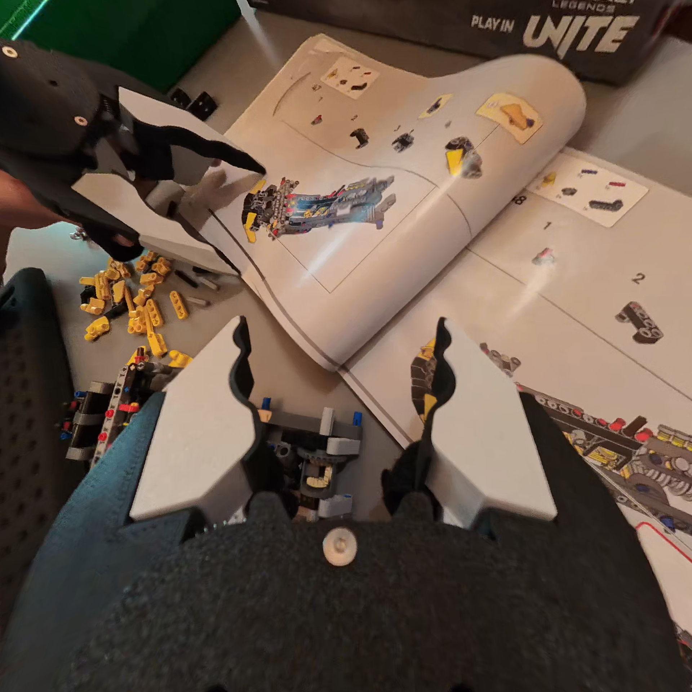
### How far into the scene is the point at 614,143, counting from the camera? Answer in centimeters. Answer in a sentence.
Looking through the camera, the point at 614,143 is about 16.6 cm away.

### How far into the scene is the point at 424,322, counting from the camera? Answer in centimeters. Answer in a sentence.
Looking through the camera, the point at 424,322 is about 17.7 cm away.

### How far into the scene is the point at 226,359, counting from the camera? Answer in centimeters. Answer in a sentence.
Looking through the camera, the point at 226,359 is about 10.1 cm away.

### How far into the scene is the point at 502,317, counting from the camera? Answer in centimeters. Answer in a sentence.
Looking through the camera, the point at 502,317 is about 16.2 cm away.

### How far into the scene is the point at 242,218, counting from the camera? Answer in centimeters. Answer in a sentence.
Looking through the camera, the point at 242,218 is about 25.2 cm away.

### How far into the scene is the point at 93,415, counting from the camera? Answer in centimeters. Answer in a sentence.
Looking through the camera, the point at 93,415 is about 22.0 cm away.

